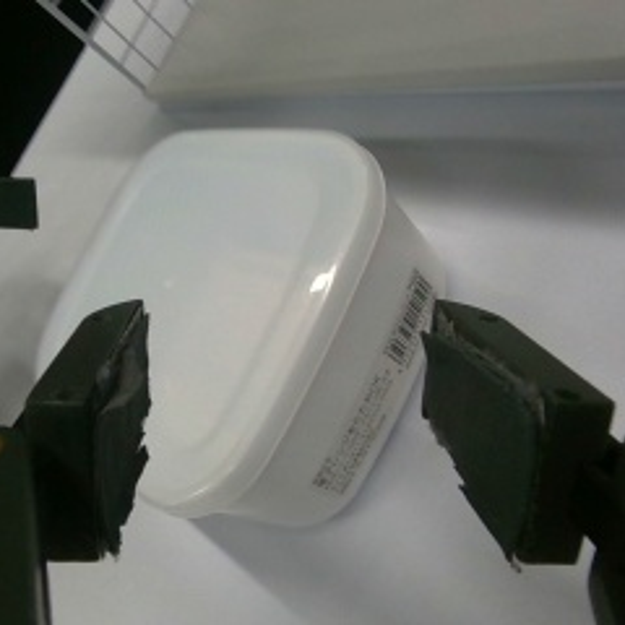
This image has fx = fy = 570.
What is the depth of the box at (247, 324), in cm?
15.5
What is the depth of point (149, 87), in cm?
37.7
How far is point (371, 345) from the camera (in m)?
0.157
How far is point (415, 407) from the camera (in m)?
0.181
